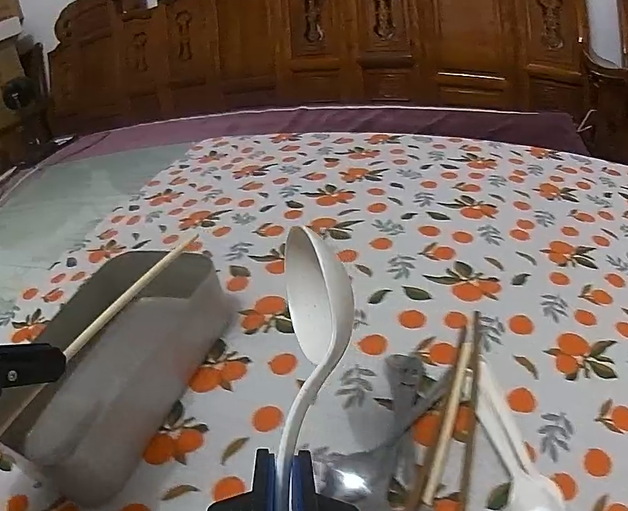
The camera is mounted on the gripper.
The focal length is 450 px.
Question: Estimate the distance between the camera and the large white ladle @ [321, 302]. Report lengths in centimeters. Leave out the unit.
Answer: 16.9

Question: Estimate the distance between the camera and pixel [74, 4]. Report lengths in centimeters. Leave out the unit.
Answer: 153.2

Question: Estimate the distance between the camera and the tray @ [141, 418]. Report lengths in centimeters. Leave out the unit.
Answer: 26.0

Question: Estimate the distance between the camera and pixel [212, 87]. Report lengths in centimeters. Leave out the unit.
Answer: 147.5

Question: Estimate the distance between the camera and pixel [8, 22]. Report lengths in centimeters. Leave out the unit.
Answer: 153.5

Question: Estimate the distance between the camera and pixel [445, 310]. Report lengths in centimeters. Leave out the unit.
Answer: 34.1

